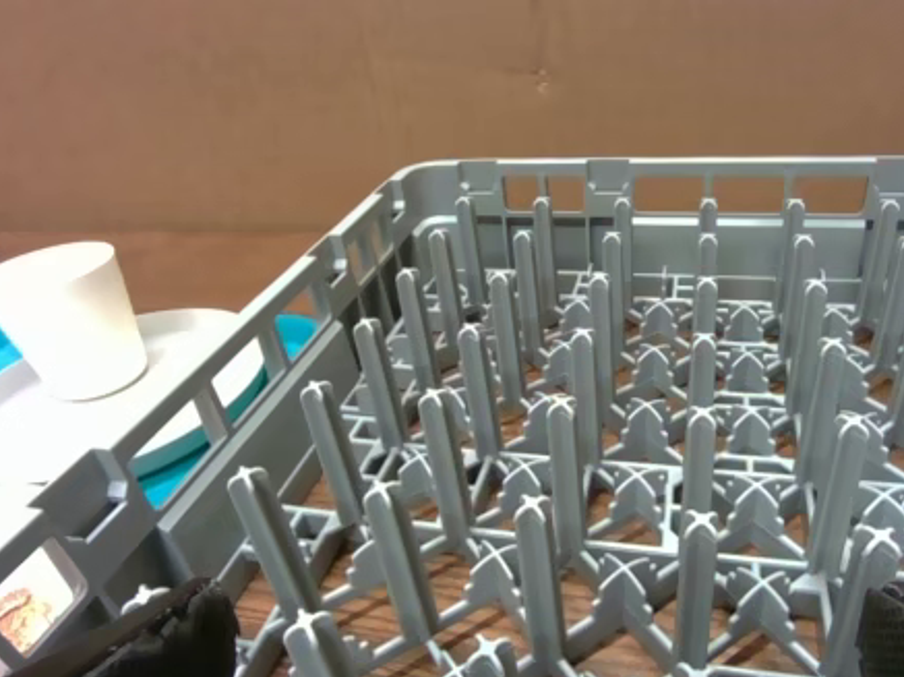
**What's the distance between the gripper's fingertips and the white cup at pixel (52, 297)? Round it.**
approx. 0.42 m

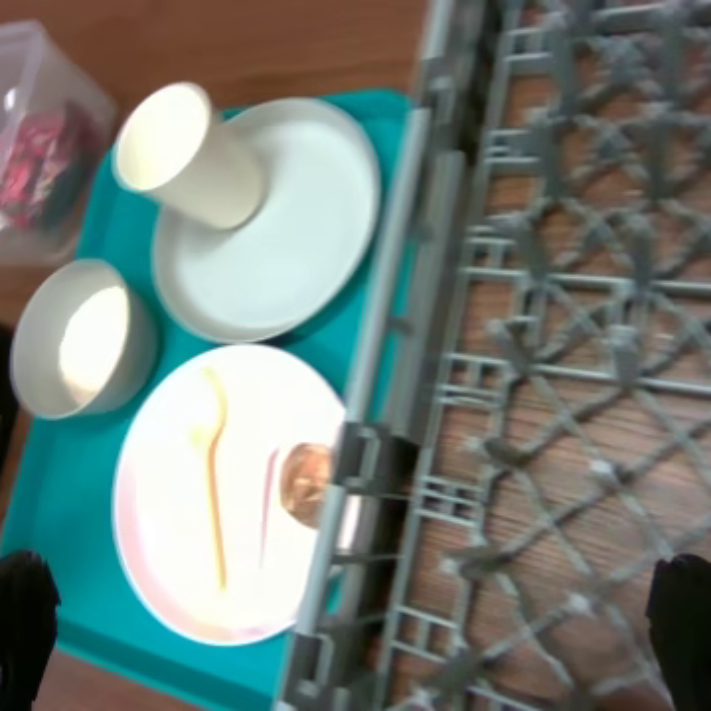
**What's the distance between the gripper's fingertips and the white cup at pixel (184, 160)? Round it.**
approx. 0.37 m

